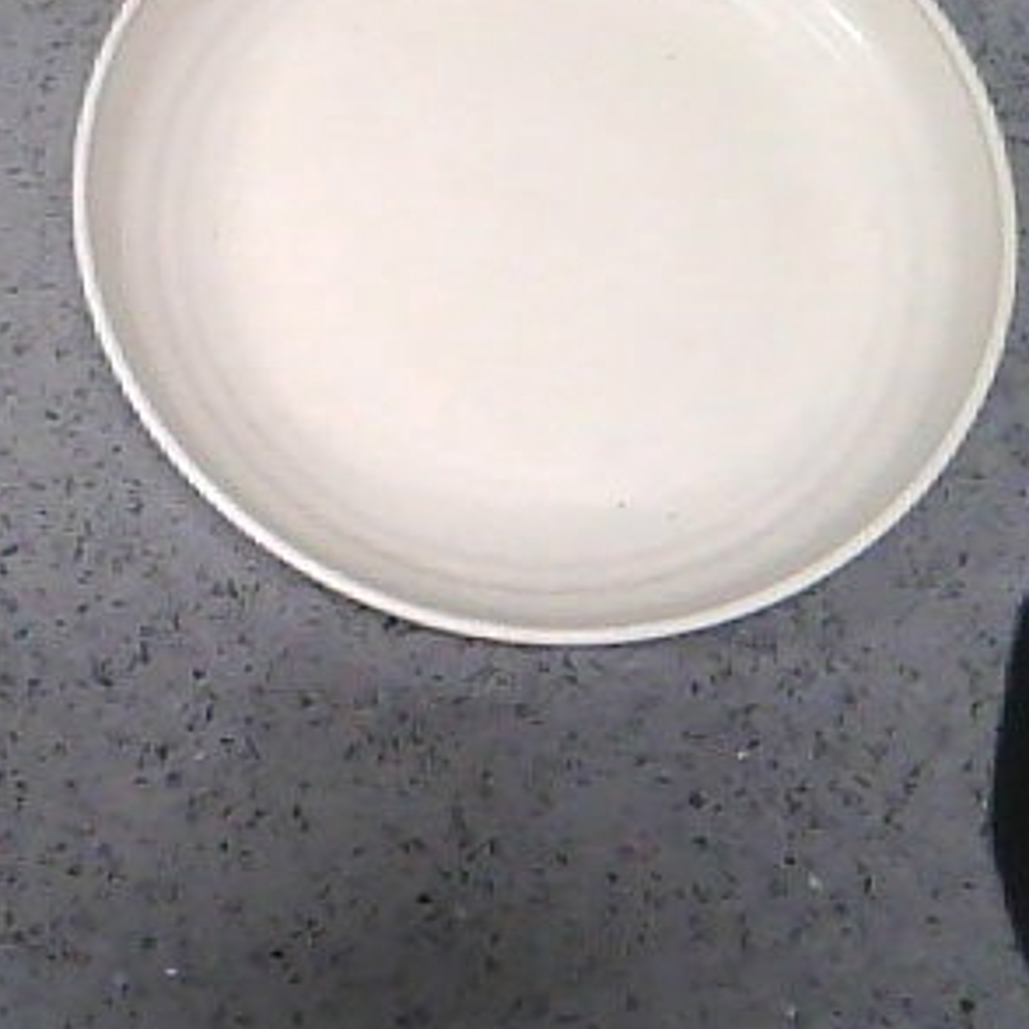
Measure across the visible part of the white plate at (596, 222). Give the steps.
Real size ≈ 19.4 cm
Edge pixels: (78, 222), (1013, 222)
Size in the image = 1013 − 78 = 935 px
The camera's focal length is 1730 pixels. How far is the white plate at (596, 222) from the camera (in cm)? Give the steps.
Distance from the camera = focal length × real size / size in the image = 1730 × 19.4 / 935 = 35.9 cm
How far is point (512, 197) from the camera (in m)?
0.379
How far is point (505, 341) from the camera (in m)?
0.365
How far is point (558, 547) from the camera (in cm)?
34.7
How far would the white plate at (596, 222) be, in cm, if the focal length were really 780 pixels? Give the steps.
Distance from the camera = focal length × real size / size in the image = 780 × 19.4 / 935 = 16.2 cm
